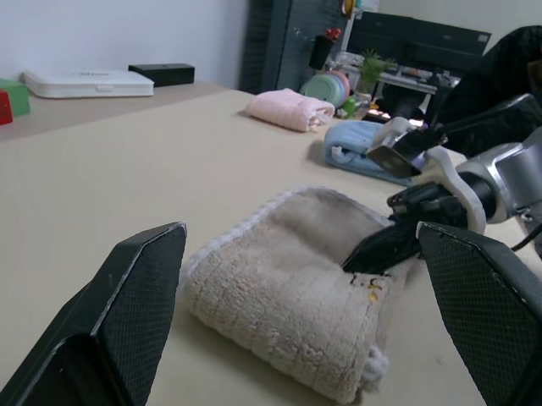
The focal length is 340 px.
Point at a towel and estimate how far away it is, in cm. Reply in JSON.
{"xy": [288, 288], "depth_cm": 19.2}
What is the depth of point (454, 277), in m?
0.082
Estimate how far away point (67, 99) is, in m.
0.540
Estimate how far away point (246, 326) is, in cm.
17.8
